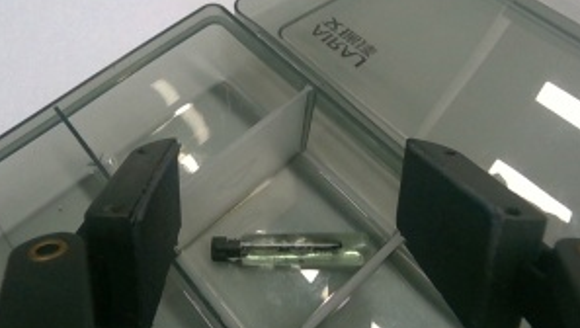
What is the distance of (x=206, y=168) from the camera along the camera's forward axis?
117 millimetres

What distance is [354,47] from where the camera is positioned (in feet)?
0.61

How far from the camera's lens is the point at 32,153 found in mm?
155

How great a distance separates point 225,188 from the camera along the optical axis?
136 mm

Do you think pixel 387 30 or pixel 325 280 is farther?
pixel 387 30

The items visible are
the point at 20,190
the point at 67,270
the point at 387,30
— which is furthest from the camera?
the point at 387,30

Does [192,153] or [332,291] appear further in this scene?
[192,153]

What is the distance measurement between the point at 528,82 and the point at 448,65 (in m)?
0.03

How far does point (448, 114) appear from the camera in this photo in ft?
0.58

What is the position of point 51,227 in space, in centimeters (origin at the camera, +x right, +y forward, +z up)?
(-8.7, 14.7, -2.3)

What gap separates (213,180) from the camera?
12.5 centimetres

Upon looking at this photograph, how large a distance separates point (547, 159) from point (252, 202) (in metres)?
0.12

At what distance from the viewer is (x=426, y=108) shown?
0.18 metres

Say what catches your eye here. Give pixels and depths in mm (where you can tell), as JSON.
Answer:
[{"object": "lid", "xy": [465, 63], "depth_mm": 190}, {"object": "small glass vial", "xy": [288, 248]}, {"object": "thin divider wall", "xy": [248, 159], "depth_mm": 133}]

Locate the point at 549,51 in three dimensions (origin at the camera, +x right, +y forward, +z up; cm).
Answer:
(11.4, 19.6, 5.0)

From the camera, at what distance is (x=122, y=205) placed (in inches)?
2.60

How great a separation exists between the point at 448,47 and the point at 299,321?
13.4 cm
